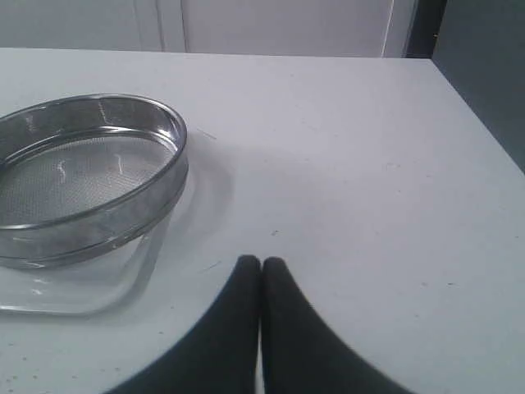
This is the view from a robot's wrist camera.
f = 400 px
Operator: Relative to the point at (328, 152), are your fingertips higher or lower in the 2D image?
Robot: In the 2D image, the fingertips appear lower than the point at (328, 152).
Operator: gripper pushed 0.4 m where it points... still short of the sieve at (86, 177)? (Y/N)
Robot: N.
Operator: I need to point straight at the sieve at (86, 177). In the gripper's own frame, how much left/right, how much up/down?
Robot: It's 0.174 m left and 0.071 m down.
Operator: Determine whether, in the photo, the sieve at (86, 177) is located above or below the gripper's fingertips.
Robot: The sieve at (86, 177) appears above the gripper's fingertips in the photo.
